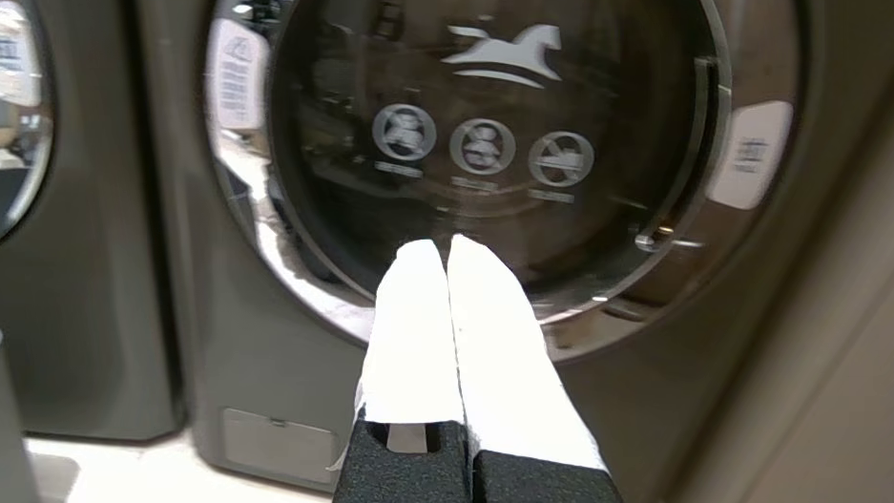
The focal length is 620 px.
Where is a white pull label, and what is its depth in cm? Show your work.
Location: (745, 173)
Edge pixels: (732, 206), (768, 102)
Apparent size = √((768 − 732)² + (206 − 102)²) = 110 px
Actual size ≈ 9.5 cm
Depth = focal length × actual size ÷ apparent size = 620 × 9.5 ÷ 110 = 53.5 cm
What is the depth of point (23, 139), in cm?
65.4
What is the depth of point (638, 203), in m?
0.61
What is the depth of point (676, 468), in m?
0.82
